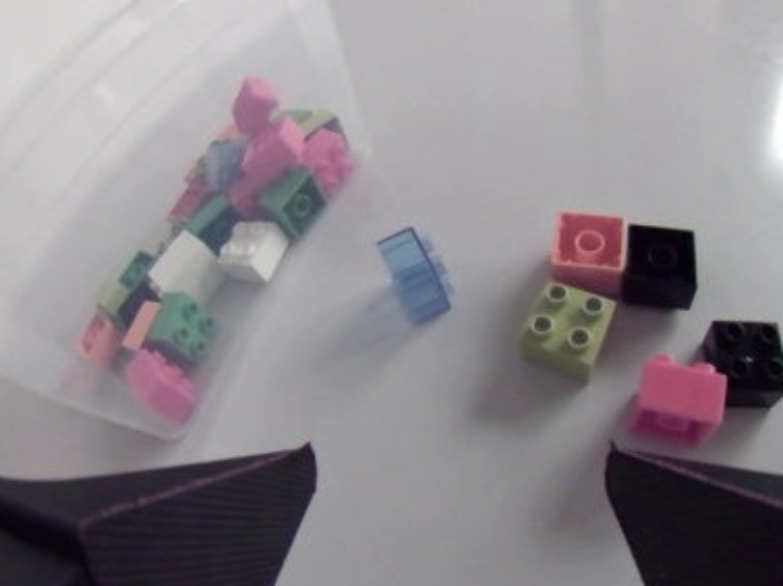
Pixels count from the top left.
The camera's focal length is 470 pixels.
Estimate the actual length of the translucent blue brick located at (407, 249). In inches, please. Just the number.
1.7
